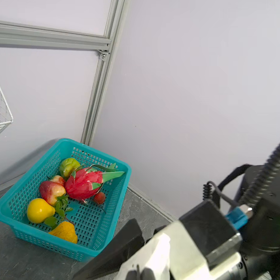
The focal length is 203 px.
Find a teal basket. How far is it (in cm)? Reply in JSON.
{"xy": [6, 208], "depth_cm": 45.7}
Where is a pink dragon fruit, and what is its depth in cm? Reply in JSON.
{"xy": [84, 186], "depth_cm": 60.1}
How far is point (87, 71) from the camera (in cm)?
68.8
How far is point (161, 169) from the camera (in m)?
0.78
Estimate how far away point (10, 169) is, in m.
0.63
